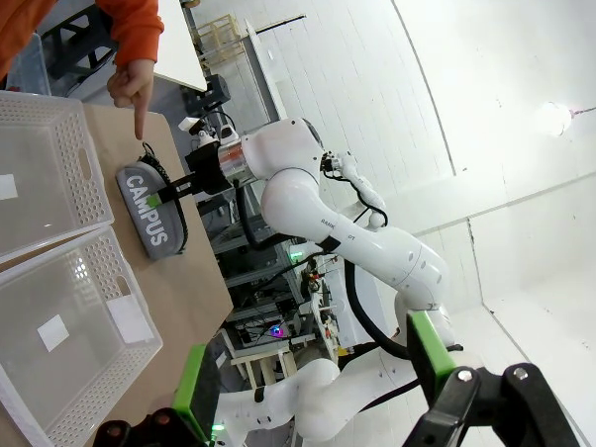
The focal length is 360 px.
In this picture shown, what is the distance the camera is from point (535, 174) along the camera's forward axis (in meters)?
3.67

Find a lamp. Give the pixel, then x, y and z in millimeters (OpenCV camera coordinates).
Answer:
(555,118), at (2292, -958, 2529)

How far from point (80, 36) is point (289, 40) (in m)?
2.81

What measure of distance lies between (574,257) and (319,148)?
192.25 inches

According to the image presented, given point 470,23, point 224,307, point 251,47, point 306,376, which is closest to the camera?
point 306,376

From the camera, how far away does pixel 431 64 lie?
3607mm

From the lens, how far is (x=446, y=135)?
3.78 m

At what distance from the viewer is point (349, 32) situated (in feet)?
12.04

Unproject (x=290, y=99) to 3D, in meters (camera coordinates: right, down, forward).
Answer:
(-0.086, -1.421, 3.955)

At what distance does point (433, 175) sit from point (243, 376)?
293.9cm

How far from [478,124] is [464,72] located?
61.6 centimetres

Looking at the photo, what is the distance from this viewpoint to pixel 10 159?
0.39m

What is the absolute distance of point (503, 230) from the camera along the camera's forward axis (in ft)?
12.83

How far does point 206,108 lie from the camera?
3.43 meters

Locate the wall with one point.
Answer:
(398, 79)

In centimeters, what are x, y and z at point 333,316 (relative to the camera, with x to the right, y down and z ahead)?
(26.2, 69.8, 261.8)

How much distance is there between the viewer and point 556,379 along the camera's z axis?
243.4cm

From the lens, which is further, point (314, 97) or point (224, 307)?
point (314, 97)

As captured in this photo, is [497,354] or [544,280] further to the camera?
[544,280]
